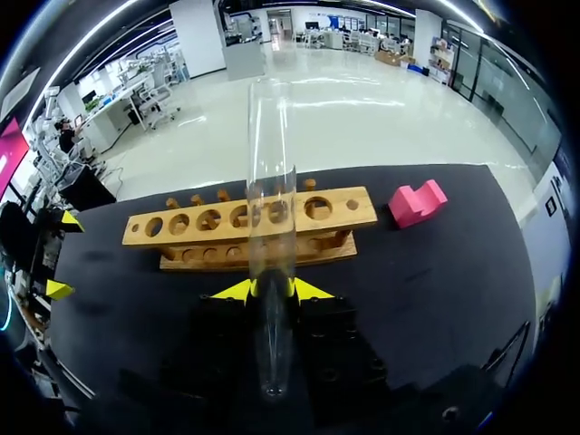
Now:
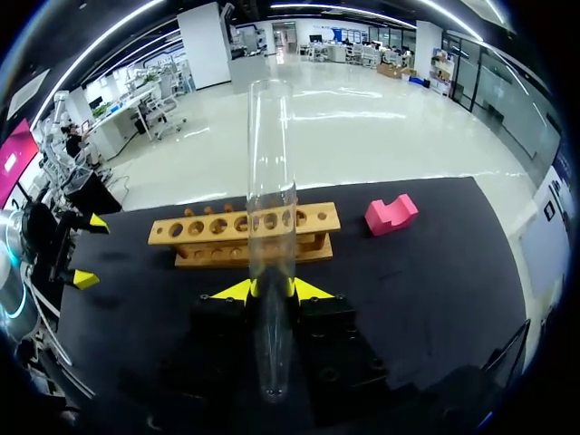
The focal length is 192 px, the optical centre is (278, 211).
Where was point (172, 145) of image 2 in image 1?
[167, 134]
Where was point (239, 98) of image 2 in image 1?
[235, 84]
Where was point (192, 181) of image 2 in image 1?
[187, 170]
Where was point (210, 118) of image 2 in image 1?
[205, 105]
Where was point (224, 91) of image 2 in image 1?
[219, 78]
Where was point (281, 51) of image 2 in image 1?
[276, 38]
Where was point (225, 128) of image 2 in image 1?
[220, 115]
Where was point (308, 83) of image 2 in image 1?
[305, 70]
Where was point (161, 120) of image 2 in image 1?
[155, 109]
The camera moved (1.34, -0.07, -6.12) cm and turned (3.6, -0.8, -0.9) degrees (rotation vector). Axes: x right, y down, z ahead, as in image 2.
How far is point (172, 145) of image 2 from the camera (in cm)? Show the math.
Same point in image 1: (167, 134)
Lens distortion: too large to triangulate
Depth: about 219.8 cm
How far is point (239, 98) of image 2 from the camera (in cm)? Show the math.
Same point in image 1: (235, 84)
Lens distortion: too large to triangulate
Depth: about 299.7 cm
